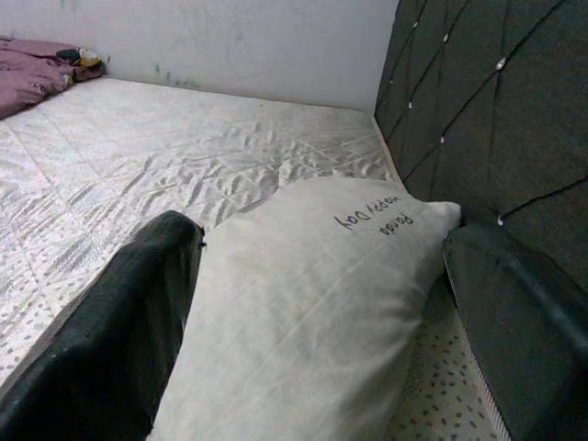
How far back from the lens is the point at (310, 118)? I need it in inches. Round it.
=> 51in
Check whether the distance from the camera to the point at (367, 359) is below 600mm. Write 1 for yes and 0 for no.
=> 1
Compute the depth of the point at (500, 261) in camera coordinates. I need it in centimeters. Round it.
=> 8cm
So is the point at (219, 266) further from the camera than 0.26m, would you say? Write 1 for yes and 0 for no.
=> 1
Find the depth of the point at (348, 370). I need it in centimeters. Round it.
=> 34cm
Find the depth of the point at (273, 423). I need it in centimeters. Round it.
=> 30cm
